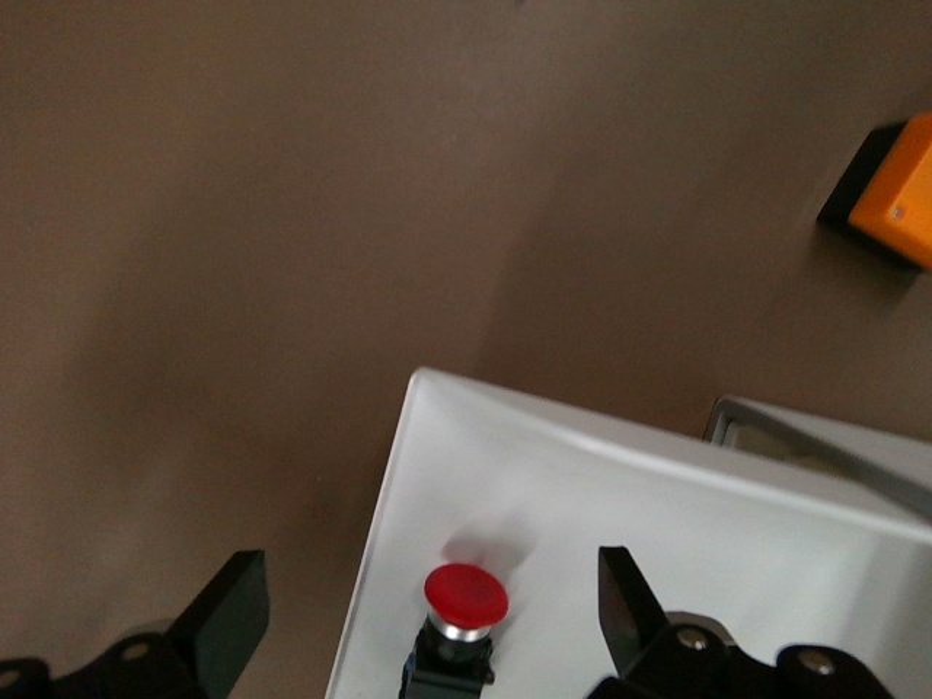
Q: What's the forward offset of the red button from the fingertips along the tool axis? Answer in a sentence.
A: I'd say 3.9 inches.
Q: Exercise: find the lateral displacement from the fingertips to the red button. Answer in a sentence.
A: My estimate is 0.4 inches right.
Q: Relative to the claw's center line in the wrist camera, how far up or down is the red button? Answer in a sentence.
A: Nudge it 2.8 inches down.
